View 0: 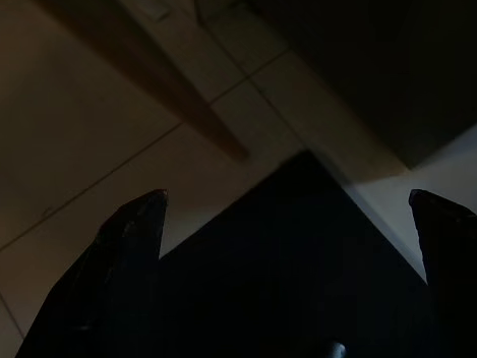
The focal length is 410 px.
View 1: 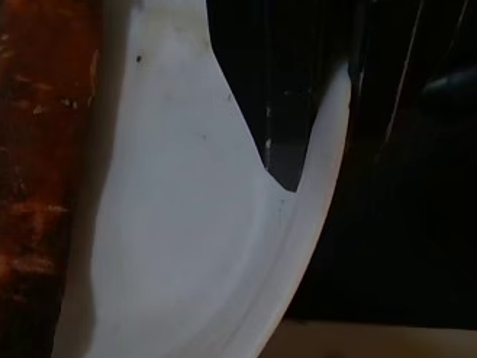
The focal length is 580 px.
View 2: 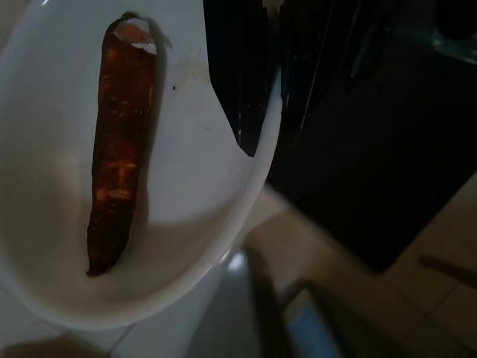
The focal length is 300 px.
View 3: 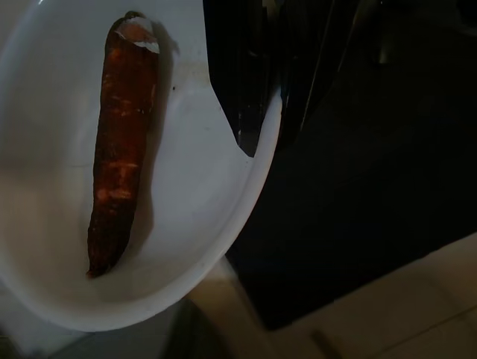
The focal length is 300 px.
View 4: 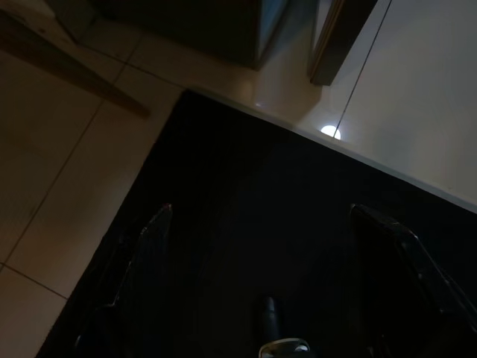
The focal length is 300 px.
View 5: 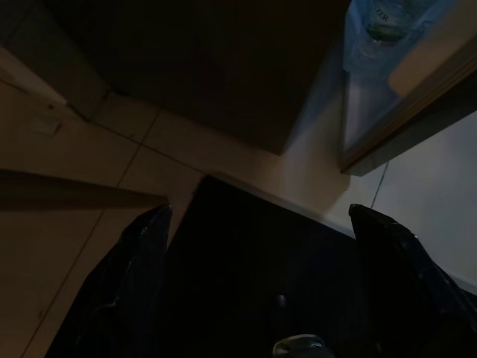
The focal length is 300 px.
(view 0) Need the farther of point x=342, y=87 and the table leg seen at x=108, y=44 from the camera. Point x=342, y=87.
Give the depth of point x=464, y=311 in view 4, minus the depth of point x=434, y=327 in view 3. -76.5 cm.
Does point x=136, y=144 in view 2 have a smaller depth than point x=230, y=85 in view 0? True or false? True.
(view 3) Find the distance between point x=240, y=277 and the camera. 76.1 cm.
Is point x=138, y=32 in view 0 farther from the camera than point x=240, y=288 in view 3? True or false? False.
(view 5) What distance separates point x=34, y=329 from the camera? 64.7 cm.
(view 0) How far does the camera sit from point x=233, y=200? 72.1 cm.
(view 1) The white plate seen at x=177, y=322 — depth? 12.1 cm.
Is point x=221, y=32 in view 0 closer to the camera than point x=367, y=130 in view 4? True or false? False.
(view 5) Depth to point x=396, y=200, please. 69.3 cm.
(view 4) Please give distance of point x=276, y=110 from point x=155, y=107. 31.3 cm.
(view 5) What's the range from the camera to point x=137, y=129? 76.3 cm.
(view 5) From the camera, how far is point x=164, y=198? 70.9 cm.
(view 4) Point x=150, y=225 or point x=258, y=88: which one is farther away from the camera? Point x=258, y=88.
